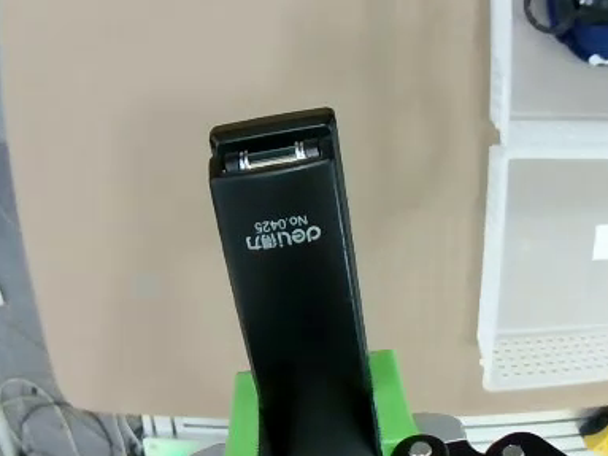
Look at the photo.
Operator: In terms of depth, which comes first from the camera: the surface at (186, 102) or the surface at (256, 237)?
Robot: The surface at (256, 237)
Operator: Are the camera and the black stapler at (294, 350) separated by more than 5 centimetres? Write 1 for yes and 0 for no.
Robot: 1
Operator: Given the surface at (332, 410) and the surface at (61, 167), return the one farther from the camera.
Robot: The surface at (61, 167)
Operator: How long would a straight line from the black stapler at (294, 350) to the surface at (330, 261) be? No need to be exact. Write numbers in words.
Robot: Two centimetres
Operator: Depth reading at the surface at (273, 391)? No need to be exact. Write numbers in words.
Robot: Thirteen centimetres
